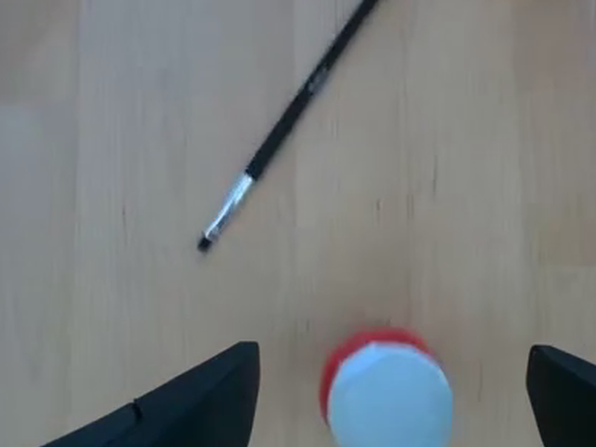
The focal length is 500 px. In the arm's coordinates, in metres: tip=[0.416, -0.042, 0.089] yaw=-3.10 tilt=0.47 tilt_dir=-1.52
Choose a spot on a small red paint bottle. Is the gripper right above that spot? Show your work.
Small red paint bottle: at (383, 400)
Where the gripper would land: (391, 364)
Error right in the image ≈ -0.002 m
Error up in the image ≈ -0.007 m
Image right, in the arm's axes = (cos(yaw), sin(yaw)) = (cos(-3.10), sin(-3.10)) = (-0.999, -0.042)
Image up, in the arm's axes = (-sin(yaw), cos(yaw)) = (0.042, -0.999)
Move = error right * image right + error up * image up = -0.002 * (-0.999, -0.042) + (-0.007) * (0.042, -0.999) = (0.002, 0.007) m
New position = tip + move = (0.416, -0.042) + (0.002, 0.007) = (0.418, -0.035) m
Distance to move = sqrt(0.002^2 + 0.007^2) = 0.007 m
Lined up (within 0.02 m)? 0.007 < 0.02, so yes
